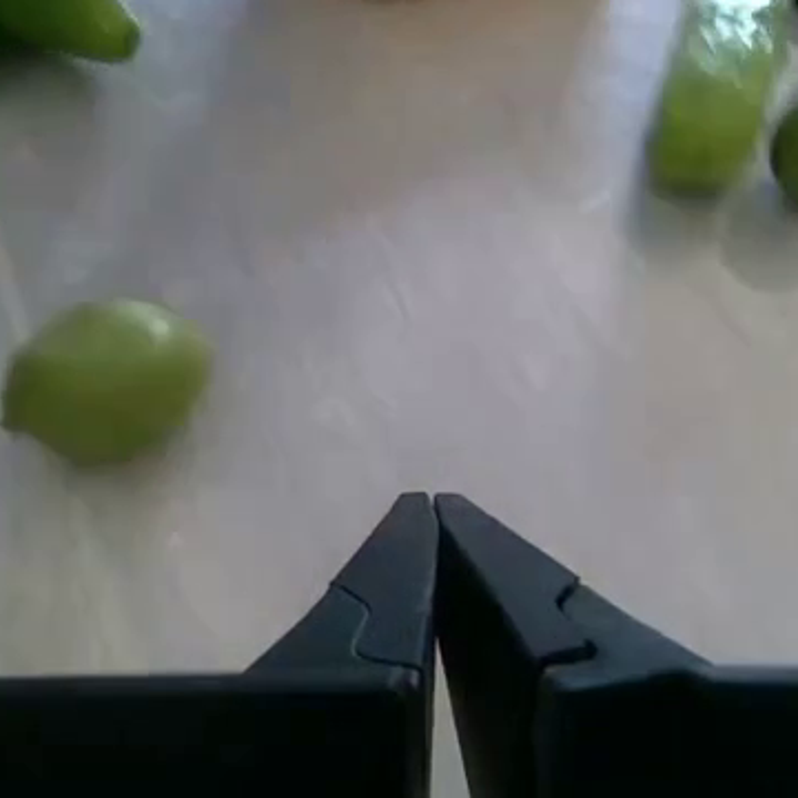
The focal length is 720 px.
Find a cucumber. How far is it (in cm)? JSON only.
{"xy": [728, 54], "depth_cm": 26.5}
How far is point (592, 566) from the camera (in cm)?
20.6
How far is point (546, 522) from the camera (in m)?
0.213
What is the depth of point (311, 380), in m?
0.243
